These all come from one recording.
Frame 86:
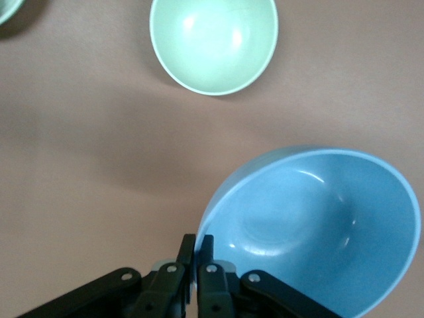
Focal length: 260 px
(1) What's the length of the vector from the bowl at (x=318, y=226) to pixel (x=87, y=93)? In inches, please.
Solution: 12.3 inches
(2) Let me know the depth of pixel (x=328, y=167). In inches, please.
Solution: 6.7 inches
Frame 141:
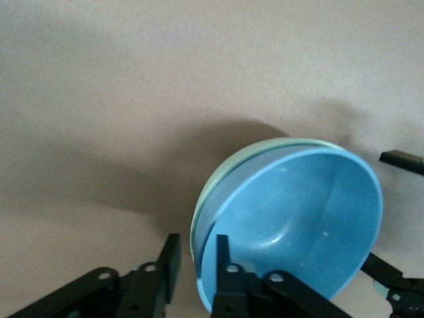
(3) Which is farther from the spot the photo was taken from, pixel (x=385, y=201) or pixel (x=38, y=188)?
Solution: Pixel (x=385, y=201)
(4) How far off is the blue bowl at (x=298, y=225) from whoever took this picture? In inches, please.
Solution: 8.6 inches
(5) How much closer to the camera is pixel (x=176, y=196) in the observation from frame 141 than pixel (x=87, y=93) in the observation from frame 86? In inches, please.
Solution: 4.8 inches
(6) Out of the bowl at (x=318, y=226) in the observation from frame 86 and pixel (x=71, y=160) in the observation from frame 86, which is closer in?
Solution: The bowl at (x=318, y=226) in the observation from frame 86
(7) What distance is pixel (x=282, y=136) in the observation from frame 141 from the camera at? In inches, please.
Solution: 8.2 inches
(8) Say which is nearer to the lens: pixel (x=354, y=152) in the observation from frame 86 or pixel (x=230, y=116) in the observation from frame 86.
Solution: Pixel (x=354, y=152) in the observation from frame 86
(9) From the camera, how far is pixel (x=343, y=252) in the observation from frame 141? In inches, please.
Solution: 7.6 inches
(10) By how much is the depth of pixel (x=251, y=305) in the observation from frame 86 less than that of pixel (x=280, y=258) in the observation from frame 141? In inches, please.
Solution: 4.3 inches
